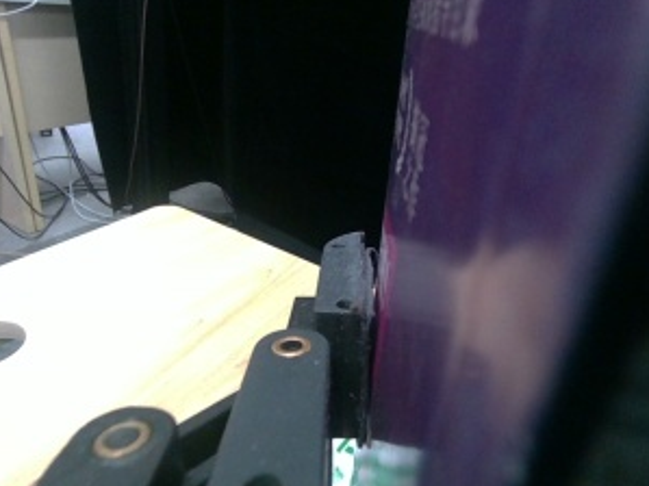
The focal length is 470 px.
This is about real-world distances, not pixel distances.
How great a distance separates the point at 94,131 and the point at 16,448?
1.260 m

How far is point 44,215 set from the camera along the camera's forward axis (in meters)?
1.619

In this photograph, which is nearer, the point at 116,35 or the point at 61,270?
the point at 61,270

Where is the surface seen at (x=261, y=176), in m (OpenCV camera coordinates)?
(-0.202, -0.217, 1.561)

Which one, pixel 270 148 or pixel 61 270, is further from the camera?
pixel 270 148

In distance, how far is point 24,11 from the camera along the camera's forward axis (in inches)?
51.45

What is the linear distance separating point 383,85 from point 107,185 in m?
0.881

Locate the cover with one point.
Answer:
(511, 202)

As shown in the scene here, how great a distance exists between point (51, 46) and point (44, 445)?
143.9cm

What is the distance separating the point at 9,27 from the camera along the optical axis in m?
1.291

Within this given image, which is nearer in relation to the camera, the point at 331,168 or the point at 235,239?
the point at 235,239

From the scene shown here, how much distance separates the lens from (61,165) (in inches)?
75.69

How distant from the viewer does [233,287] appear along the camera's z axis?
44.3cm

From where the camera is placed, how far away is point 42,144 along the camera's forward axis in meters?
1.905

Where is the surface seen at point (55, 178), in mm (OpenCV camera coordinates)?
(-1027, -246, 1868)

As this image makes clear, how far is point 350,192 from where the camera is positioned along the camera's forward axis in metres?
1.389

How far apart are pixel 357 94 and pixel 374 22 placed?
182mm

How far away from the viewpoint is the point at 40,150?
1.886 metres
